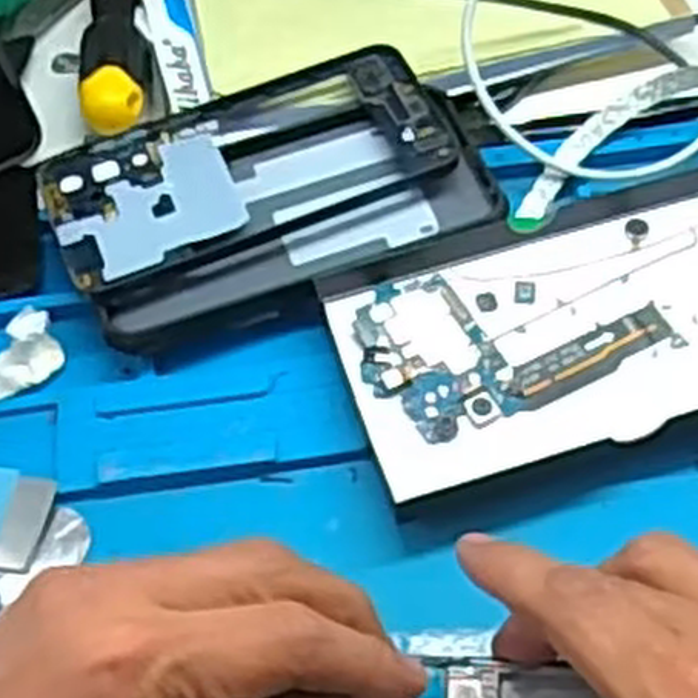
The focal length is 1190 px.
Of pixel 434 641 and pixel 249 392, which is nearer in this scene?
pixel 434 641

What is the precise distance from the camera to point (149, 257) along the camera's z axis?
1.519 feet

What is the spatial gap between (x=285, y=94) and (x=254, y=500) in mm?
182

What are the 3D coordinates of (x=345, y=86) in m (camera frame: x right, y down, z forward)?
(-0.002, -0.111, 0.504)

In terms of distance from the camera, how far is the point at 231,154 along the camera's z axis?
1.619 ft

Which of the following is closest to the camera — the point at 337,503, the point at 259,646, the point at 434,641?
the point at 259,646

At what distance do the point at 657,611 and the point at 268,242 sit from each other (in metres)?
0.232

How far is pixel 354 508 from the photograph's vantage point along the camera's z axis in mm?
423

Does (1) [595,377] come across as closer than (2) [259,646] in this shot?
No

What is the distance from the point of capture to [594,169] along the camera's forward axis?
492 millimetres

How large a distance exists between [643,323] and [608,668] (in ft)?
0.605

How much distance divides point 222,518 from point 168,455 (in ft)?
0.104

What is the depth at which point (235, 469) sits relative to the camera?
42.8 centimetres

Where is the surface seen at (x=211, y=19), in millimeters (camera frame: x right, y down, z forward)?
(-63, -152, 552)

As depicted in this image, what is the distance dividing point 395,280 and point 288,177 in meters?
0.066

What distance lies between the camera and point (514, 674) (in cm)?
36.5

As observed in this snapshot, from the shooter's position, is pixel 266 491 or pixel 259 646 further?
pixel 266 491

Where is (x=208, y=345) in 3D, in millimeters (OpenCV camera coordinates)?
(-55, -1, 464)

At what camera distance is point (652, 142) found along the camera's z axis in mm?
501

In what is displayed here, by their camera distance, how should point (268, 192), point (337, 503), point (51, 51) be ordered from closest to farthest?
point (337, 503) < point (268, 192) < point (51, 51)

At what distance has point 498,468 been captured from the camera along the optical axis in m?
0.405

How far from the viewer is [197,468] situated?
16.79 inches

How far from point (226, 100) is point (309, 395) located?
0.144 m
